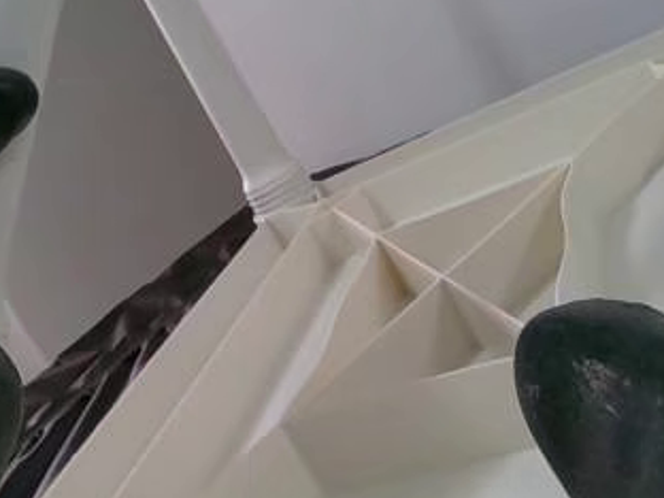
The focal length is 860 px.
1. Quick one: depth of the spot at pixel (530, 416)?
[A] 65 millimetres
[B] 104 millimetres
B
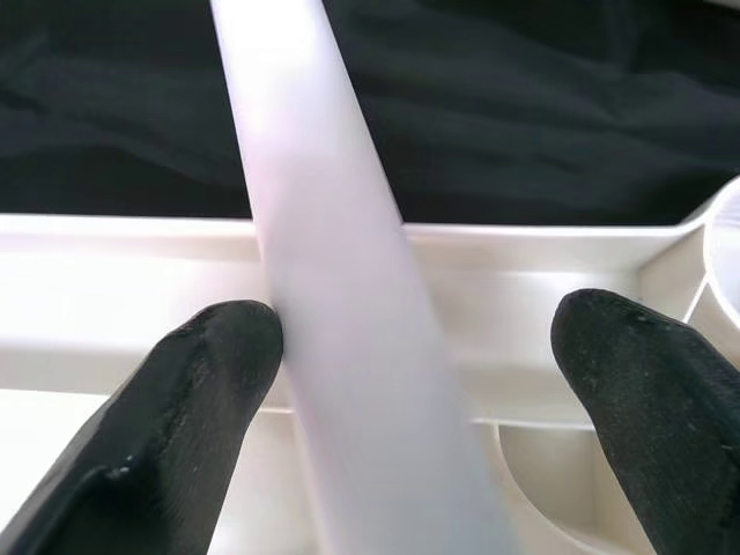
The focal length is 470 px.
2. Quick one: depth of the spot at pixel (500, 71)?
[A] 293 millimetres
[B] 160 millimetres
B
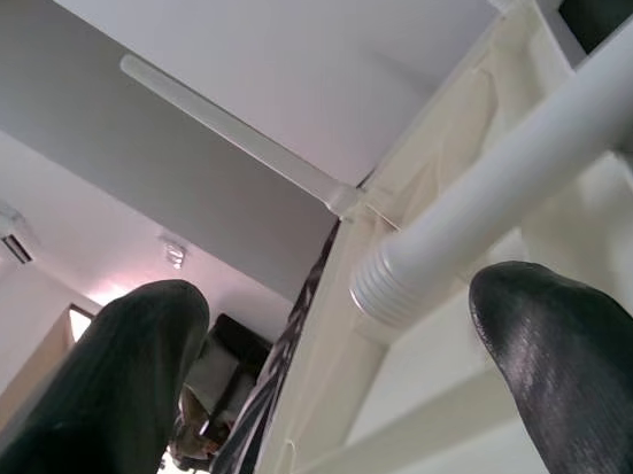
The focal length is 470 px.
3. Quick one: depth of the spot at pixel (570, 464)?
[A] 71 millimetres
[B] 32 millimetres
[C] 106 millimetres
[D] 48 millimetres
A
